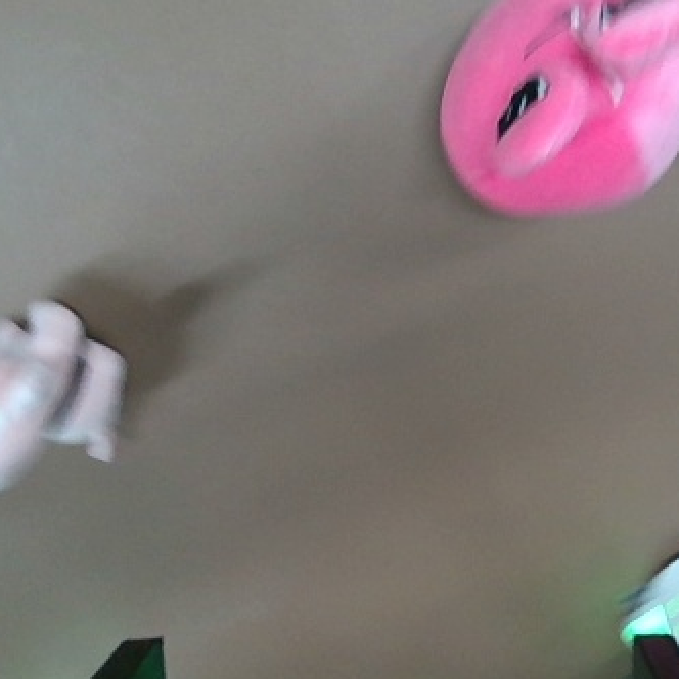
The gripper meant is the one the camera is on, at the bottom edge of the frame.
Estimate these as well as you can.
1. Along the tool's pointing axis, how far past the tip is the pink toy at (577, 80)? Tell me briefly.
Close to 27.2 centimeters.
2. To grab the pink toy at (577, 80), do I steer left or right? Answer in a sentence.
For the pink toy at (577, 80), it's right.
3. In the wrist cam, what up/down offset separates the end effector's pointing axis from the pink toy at (577, 80)? Answer in a sentence.
Moving 17.6 centimeters up aligns it.
